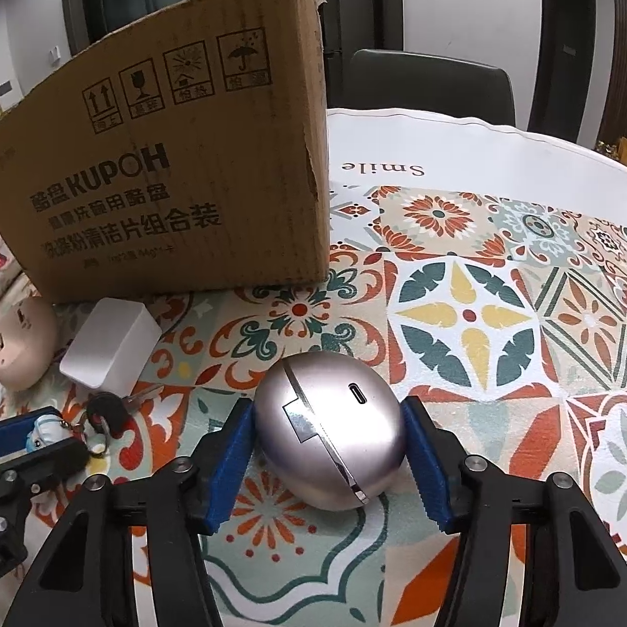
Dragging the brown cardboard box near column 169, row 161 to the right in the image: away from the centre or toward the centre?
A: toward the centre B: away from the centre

A

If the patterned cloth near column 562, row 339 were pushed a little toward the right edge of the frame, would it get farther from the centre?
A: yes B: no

A

